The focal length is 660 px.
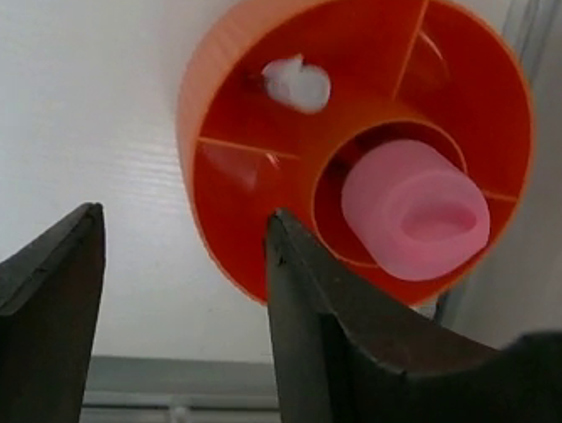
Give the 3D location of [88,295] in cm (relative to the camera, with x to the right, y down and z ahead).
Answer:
(-3.8, 1.7, 12.9)

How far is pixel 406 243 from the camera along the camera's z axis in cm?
22.1

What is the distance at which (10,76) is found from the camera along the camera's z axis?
0.315 m

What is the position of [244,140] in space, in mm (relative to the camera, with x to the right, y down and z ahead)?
(-15, -29, 266)

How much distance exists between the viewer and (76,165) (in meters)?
0.345

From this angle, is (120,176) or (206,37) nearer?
(206,37)

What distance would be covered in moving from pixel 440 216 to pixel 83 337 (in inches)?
5.17

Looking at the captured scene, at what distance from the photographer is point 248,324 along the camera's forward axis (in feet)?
1.368

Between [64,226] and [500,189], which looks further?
[500,189]

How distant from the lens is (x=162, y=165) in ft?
1.169

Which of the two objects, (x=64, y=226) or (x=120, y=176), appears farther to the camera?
(x=120, y=176)

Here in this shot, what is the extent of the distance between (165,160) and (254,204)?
79 mm

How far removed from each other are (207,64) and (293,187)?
6.6 cm

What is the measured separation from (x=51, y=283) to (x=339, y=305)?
44 millimetres

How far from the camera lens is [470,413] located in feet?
0.144

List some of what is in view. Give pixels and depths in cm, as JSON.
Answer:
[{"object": "pink tube", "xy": [413, 208], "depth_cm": 22.0}, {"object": "orange cup", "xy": [236, 100], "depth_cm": 30.0}]

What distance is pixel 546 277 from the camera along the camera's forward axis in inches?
16.54

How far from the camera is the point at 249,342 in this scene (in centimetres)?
42.3
